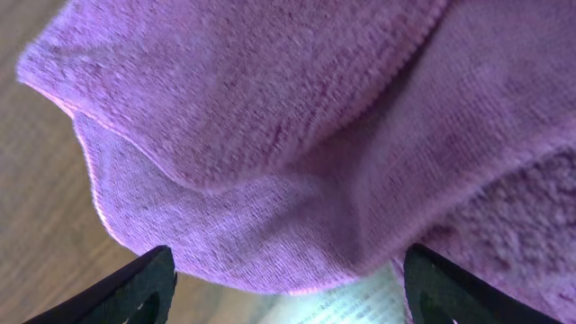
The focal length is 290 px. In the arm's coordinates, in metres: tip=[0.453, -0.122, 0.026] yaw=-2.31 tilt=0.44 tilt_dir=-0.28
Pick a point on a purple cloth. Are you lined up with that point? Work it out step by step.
Purple cloth: pixel (265, 170)
Where the gripper would land: (292, 254)
Offset right in the picture ≈ -0.011 m
Offset up in the picture ≈ 0.030 m
Picture right, in the arm's axes = (cos(yaw), sin(yaw)) = (cos(-2.31), sin(-2.31)) = (-0.674, -0.739)
Picture up, in the arm's axes = (-sin(yaw), cos(yaw)) = (0.739, -0.674)
Move = offset right × picture right + offset up × picture up = -0.011 × (-0.674, -0.739) + 0.030 × (0.739, -0.674) = (0.030, -0.012) m
New position = tip + move = (0.453, -0.122) + (0.030, -0.012) = (0.483, -0.134) m
Length of the move = √(0.030² + (-0.012)²) = 0.032 m
Lined up (within 0.02 m)? 0.032 ≥ 0.02, so no
